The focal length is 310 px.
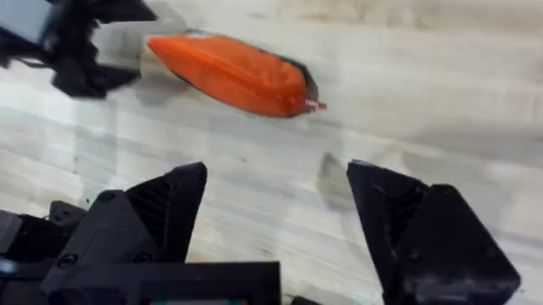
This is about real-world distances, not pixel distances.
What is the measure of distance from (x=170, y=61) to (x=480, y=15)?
38.7 cm

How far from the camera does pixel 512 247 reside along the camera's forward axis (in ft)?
1.17

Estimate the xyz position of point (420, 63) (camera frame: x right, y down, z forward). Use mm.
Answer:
(180, -106, 385)

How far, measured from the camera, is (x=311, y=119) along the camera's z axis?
1.423 ft

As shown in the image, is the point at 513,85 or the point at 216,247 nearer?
the point at 513,85

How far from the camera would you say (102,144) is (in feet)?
1.86

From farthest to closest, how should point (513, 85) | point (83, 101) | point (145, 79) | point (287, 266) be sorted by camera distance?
point (83, 101), point (145, 79), point (287, 266), point (513, 85)

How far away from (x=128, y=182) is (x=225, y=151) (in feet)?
0.66

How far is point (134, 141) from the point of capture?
54.2 cm

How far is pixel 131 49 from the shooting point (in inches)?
21.23

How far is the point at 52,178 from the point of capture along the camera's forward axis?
2.015 ft

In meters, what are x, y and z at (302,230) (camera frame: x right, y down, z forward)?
(0.039, 0.118, 0.442)

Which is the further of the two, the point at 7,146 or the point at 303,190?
the point at 7,146

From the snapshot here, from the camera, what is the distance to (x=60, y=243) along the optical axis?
501mm

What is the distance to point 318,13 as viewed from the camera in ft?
1.40

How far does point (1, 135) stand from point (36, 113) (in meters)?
0.12

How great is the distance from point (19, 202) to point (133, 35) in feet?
1.44

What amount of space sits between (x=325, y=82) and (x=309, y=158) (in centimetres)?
10.8

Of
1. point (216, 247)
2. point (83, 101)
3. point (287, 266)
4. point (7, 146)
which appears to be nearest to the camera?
point (287, 266)

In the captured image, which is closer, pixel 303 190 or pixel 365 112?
pixel 365 112

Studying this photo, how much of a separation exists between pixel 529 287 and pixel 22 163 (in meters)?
0.87

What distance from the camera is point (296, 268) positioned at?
0.45 m

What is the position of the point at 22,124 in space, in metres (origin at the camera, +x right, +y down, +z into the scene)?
(-0.523, -0.048, 0.641)
